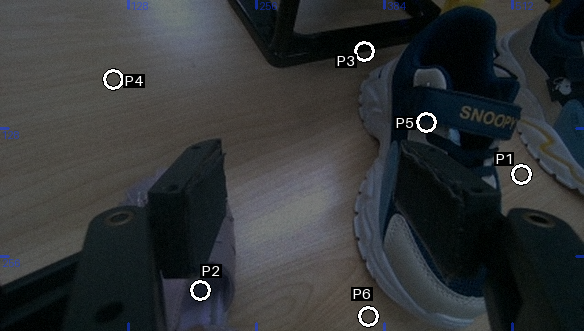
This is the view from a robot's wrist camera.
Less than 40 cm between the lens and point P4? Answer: yep
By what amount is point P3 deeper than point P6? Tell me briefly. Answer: That's about 14.5 cm.
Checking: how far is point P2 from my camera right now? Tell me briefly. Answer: The depth is 15.9 cm.
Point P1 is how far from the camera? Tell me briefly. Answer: Somewhere near 28.0 cm.
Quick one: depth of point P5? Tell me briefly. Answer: Its depth is about 17.7 cm.
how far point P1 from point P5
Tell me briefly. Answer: That's roughly 17.4 cm.
